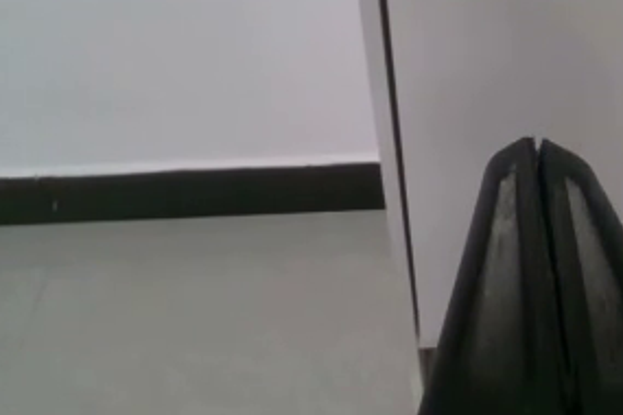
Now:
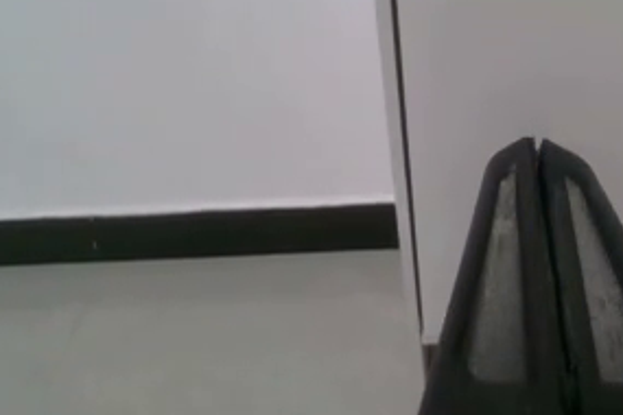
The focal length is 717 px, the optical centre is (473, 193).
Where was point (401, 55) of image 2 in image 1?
[390, 42]
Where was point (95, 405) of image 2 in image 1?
[58, 390]
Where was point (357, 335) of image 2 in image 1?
[346, 312]
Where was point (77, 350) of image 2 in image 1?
[38, 327]
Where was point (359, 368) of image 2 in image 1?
[348, 350]
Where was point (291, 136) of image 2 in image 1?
[268, 92]
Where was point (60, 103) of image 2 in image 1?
out of view
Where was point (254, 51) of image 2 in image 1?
out of view
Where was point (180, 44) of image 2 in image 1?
out of view
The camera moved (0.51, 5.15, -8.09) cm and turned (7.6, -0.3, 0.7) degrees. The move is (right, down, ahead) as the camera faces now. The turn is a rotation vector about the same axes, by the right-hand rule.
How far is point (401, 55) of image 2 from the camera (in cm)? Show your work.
Same point in image 1: (390, 42)
Lens distortion: small
Corrected for the turn = (390, 42) rotated by (-7.6, 0.3, -0.7) degrees = (394, 140)
Disparity in y = 140 - 55 = 85 px
Pixels from centre = 140 - 193 = -53 px
Depth = (focal length × move down - pixels from centre × move ahead) / disparity = (717 × 5.15 - (-53) × (-8.09)) / 85 = (3692.55 - 428.77) / 85 = 3263.78 / 85 = 38.4 cm
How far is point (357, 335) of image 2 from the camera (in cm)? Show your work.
Same point in image 1: (346, 312)
Lens distortion: small
Corrected for the turn = (346, 312) rotated by (-7.6, 0.3, -0.7) degrees = (348, 414)
Disparity in y = 414 - 335 = 79 px
Pixels from centre = 414 - 193 = 221 px
Depth = (focal length × move down - pixels from centre × move ahead) / disparity = (717 × 5.15 - 221 × (-8.09)) / 79 = (3692.55 - (-1787.89)) / 79 = 5480.44 / 79 = 69.4 cm
